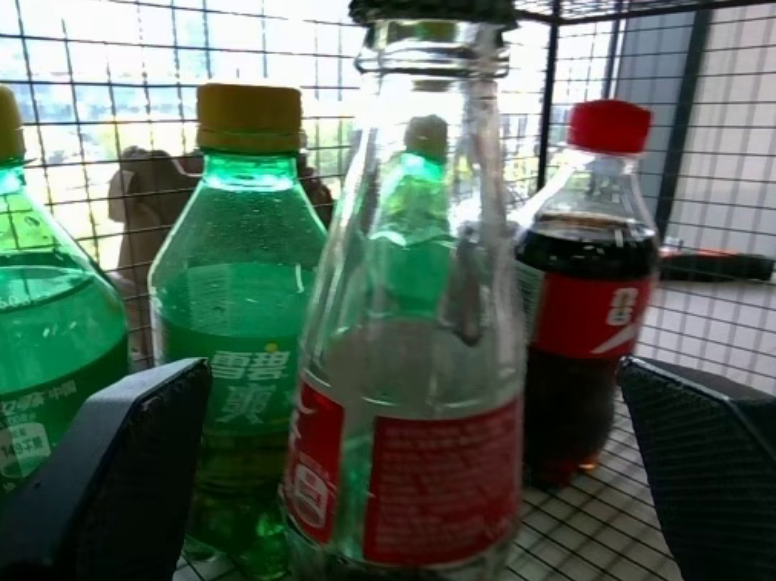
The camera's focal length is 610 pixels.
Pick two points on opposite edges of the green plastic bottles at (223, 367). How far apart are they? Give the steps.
Real size ≈ 14.7 cm
Edges: (202, 546), (258, 87)
Apparent size = sqrt((258 - 202)^2 + (546 - 87)^2) = 462 px
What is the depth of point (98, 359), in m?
0.149
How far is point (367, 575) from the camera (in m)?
0.124
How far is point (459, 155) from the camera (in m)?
0.113
